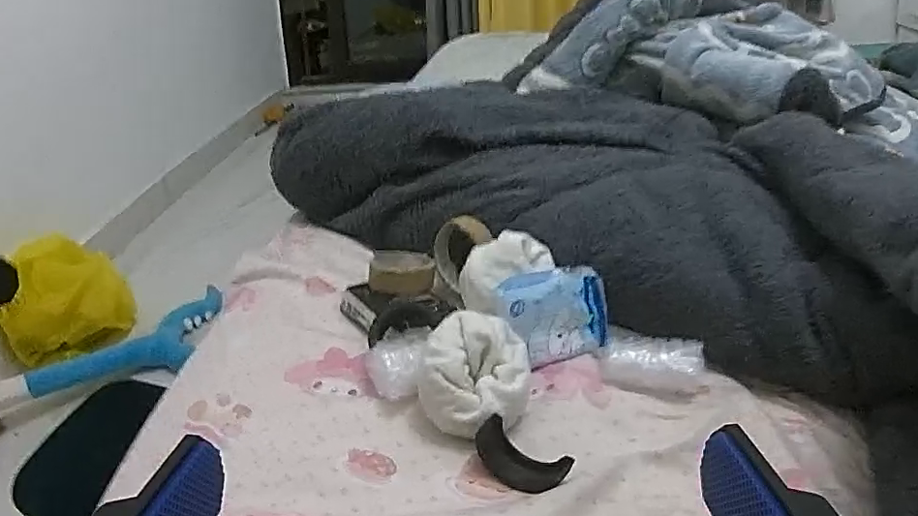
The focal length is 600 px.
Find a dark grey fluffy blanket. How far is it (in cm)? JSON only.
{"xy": [825, 267], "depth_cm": 34.9}
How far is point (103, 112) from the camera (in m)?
1.368
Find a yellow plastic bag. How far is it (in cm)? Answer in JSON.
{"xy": [72, 306], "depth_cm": 103.0}
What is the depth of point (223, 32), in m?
1.954
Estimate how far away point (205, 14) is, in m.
1.819
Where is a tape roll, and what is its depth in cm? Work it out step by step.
Position in the image: (394, 271)
Endpoints: (369, 269), (433, 277)
Apparent span = √((433 − 369)² + (277 − 269)²) = 64 px
Physical span ≈ 4.5 cm
Depth = focal length × physical span ÷ apparent span = 600 × 4.5 ÷ 64 = 42.2 cm
